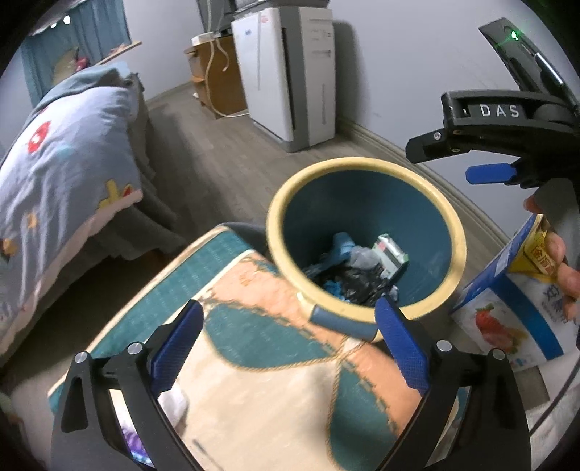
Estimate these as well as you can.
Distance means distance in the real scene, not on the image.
The segment joining the spot at pixel 284,229 and the spot at pixel 344,325 has a length of 138 mm.
Of the spot at pixel 340,115 and the spot at pixel 415,309, the shallower in depth is the spot at pixel 415,309.
The distance from the camera to the spot at pixel 419,88 is 464 mm.
The camera is separated from the spot at pixel 449,316 by 407 mm.
The estimated distance from the spot at pixel 340,115 to the spot at pixel 419,88 is 420 mm.
distance from the spot at pixel 349,72 to the spot at pixel 449,316 is roughly 856 mm
